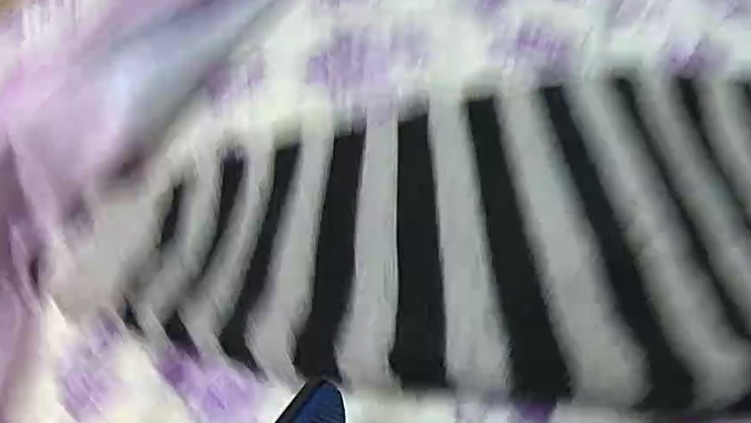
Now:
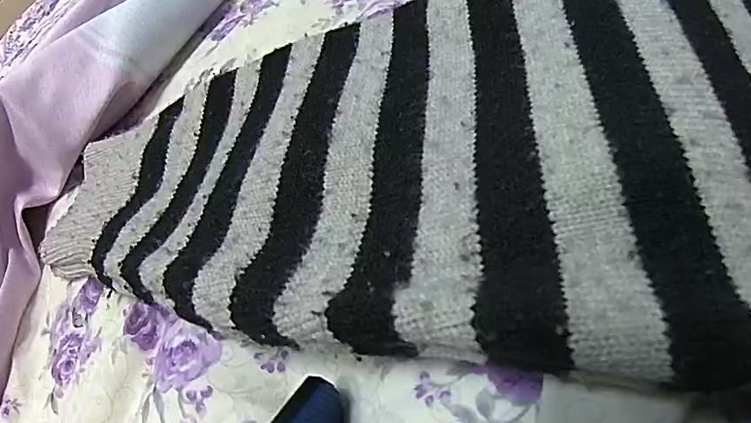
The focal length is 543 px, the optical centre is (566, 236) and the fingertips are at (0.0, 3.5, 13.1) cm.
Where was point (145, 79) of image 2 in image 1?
[147, 139]
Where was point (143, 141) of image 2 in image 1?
[157, 201]
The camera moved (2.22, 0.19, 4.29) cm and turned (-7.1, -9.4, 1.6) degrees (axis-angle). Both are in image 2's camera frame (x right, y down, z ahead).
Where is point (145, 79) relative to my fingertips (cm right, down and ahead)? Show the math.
In image 1: (147, 139)
Lens distortion: too large to triangulate
Depth ≈ 18.4 cm
Right of the camera ≈ -19.2 cm
Down from the camera ≈ -7.1 cm
Offset = (right, down, depth) − fingertips = (-19.2, -7.1, 18.4) − (0.0, 3.5, 13.1) = (-19.2, -10.6, 5.3) cm
Between the fingers? no
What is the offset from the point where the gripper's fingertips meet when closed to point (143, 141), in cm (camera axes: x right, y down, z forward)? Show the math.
In image 1: (157, 201)
Lens distortion: too large to triangulate
Depth ≈ 16.5 cm
Right of the camera ≈ -16.9 cm
Down from the camera ≈ -3.8 cm
Offset = (right, down, depth) − fingertips = (-16.9, -3.8, 16.5) − (0.0, 3.5, 13.1) = (-16.9, -7.3, 3.4) cm
Between the fingers? no
